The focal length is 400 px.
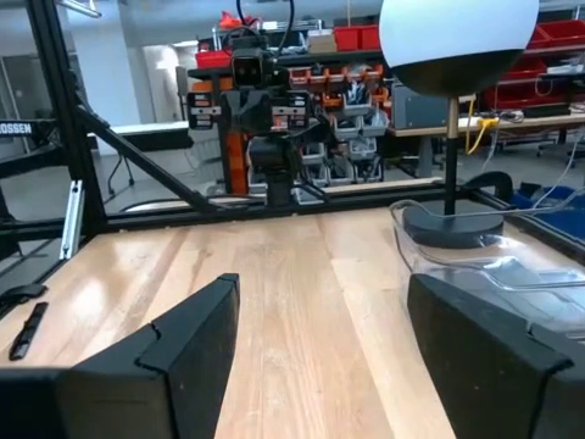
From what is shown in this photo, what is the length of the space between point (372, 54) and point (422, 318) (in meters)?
2.24

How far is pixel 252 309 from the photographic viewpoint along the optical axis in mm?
462

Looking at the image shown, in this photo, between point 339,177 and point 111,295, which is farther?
point 339,177

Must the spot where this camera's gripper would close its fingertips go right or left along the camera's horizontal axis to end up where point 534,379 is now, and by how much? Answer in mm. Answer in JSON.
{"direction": "right", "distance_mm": 29}

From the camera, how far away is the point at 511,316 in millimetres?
80

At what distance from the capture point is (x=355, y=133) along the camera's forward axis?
2.21 meters

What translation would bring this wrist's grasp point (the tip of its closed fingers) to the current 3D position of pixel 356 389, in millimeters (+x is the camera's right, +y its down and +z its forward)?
(44, 122, 221)

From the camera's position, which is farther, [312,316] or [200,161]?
[200,161]

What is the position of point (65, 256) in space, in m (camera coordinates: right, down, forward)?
(-0.375, 0.061, 0.646)

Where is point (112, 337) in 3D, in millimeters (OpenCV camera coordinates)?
(-195, 128, 425)

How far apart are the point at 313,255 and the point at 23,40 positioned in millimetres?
4497

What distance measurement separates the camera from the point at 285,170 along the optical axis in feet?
2.44

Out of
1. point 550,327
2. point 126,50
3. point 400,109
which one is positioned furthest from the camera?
point 126,50

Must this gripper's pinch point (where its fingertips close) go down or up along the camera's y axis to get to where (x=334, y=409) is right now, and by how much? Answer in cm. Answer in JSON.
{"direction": "down", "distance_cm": 13.0}

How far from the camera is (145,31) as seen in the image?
452.1 cm

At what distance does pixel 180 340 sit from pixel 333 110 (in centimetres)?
225.9

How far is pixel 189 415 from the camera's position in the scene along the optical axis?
68 millimetres

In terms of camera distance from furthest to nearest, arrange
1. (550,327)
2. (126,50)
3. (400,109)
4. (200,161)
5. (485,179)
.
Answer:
1. (126,50)
2. (200,161)
3. (400,109)
4. (485,179)
5. (550,327)

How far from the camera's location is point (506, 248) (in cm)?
55.1

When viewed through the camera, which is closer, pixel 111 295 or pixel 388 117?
pixel 111 295

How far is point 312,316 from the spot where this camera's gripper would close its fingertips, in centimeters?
33.9

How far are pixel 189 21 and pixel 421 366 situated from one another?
16.312 feet

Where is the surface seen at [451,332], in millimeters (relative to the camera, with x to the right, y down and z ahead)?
(34, 24, 85)

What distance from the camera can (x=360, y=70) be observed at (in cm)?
214.5

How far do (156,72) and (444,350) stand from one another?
5.18m

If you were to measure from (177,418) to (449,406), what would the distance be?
0.194 feet

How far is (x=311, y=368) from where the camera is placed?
14.09 inches
